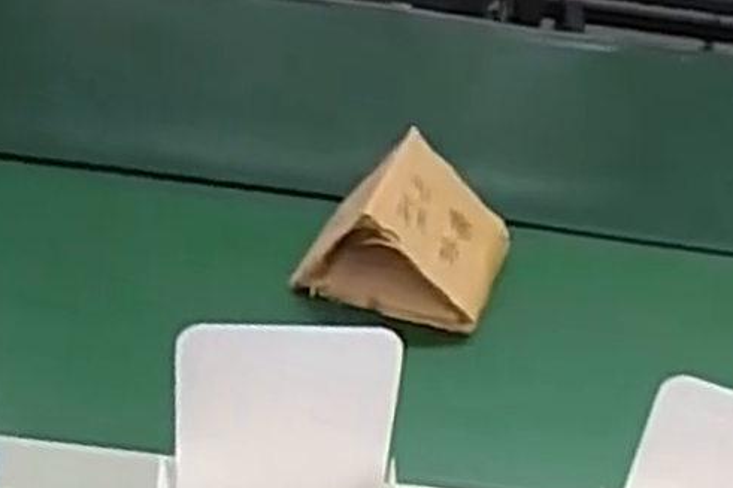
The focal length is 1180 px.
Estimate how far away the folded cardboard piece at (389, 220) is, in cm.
71.8
